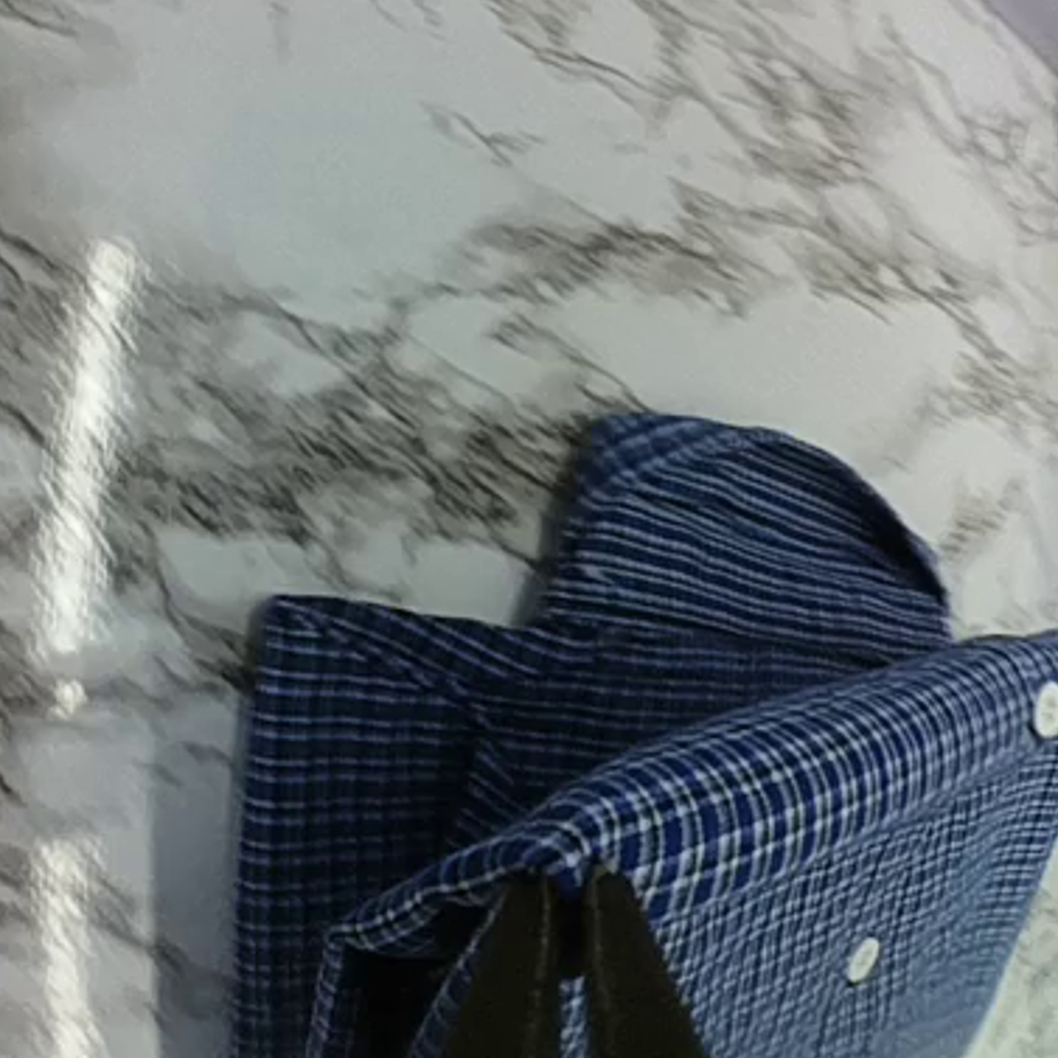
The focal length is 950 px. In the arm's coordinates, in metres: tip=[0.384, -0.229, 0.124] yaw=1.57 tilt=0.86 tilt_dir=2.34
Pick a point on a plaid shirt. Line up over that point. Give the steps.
Plaid shirt: at (731, 571)
Spot straight below the gripper: (224, 739)
Gap right in the image ~ 0.136 m
Gap up in the image ~ 0.032 m
Image right, in the arm's axes = (cos(yaw), sin(yaw)) = (cos(1.57), sin(1.57)) = (0.001, 1.000)
Image up, in the arm's axes = (-sin(yaw), cos(yaw)) = (-1.000, 0.001)
Move = gap right * image right + gap up * image up = 0.136 * (0.001, 1.000) + 0.032 * (-1.000, 0.001) = (-0.032, 0.136) m
Target = tip + move = (0.384, -0.229) + (-0.032, 0.136) = (0.352, -0.093) m
Distance to move = sqrt((-0.032)**2 + 0.136**2) = 0.140 m
Lined up already (within 0.02 m)? 0.140 >= 0.02, so no
